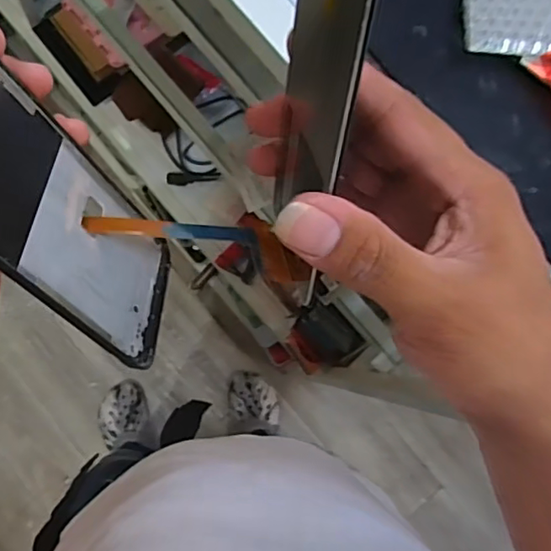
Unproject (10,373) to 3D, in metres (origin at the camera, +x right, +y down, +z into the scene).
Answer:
(-0.636, 0.235, 1.253)

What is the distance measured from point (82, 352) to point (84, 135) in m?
1.158

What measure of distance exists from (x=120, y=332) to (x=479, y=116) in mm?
261

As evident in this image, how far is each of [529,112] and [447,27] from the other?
71mm

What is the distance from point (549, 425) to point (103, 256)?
0.186 meters

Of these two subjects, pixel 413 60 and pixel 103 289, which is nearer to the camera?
pixel 103 289

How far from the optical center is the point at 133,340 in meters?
0.245

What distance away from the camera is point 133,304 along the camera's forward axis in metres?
0.252

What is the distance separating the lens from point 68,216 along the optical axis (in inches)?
8.74

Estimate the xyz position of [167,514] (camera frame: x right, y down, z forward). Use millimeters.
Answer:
(-63, 133, 308)

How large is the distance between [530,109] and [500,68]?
31mm

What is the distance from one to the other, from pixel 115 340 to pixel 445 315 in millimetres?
126

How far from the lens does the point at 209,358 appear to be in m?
1.360

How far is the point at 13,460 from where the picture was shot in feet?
4.130

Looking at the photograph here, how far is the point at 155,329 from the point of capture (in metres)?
0.260

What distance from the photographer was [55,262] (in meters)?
0.208

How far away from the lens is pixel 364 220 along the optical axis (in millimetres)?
192

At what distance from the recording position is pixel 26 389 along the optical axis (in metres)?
1.257

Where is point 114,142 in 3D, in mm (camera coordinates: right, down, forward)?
(-324, -255, 1083)
